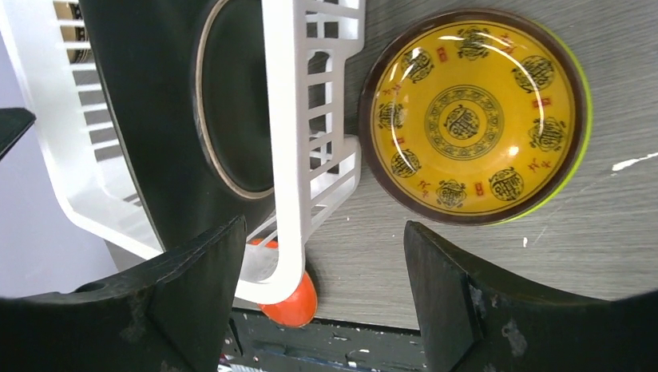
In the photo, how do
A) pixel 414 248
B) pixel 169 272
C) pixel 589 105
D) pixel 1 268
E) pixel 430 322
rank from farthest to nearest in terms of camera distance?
pixel 1 268 > pixel 589 105 > pixel 414 248 > pixel 430 322 > pixel 169 272

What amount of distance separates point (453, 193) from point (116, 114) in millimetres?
228

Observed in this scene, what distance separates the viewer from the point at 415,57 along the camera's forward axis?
0.819 feet

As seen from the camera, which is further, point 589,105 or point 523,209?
point 523,209

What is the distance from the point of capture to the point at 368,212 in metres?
0.338

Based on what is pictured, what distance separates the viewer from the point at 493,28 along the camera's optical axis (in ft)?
0.707

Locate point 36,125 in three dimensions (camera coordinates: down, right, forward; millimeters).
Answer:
(-60, -294, 343)

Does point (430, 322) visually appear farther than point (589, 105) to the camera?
No

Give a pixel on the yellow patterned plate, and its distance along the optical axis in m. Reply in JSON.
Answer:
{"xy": [473, 117], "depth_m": 0.245}

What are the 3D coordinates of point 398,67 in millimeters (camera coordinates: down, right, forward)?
(-89, 52, 258)

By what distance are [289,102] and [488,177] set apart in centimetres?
16.5

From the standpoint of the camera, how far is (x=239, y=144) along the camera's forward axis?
0.649ft

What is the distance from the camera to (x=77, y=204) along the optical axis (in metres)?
0.349

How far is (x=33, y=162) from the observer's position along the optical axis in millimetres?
678

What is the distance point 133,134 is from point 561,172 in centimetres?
24.3

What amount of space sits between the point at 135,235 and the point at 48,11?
0.762 feet

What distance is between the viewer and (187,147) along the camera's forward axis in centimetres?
17.1

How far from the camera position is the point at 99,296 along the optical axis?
6.4 cm
